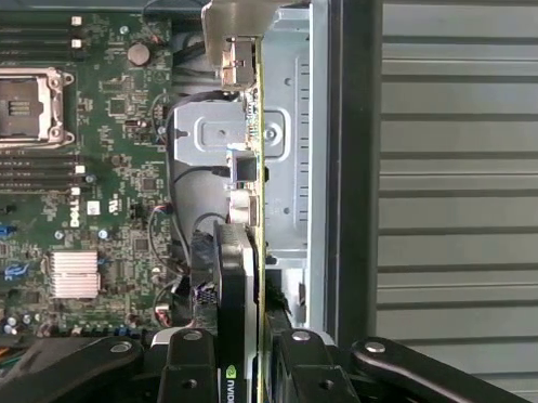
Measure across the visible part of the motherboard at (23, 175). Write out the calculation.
Actual span ≈ 30.6 cm
Endpoints: (23, 12), (23, 334)
Span in pixels = 334 - 12 = 322 px
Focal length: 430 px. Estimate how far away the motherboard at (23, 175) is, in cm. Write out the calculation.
Distance from the camera = focal length × actual span / span in pixels = 430 × 30.6 / 322 = 40.9 cm
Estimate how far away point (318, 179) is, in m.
0.265
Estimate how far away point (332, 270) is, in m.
0.267
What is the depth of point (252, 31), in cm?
14.0
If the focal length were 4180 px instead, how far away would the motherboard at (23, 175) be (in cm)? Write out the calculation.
Distance from the camera = focal length × actual span / span in pixels = 4180 × 30.6 / 322 = 397.2 cm
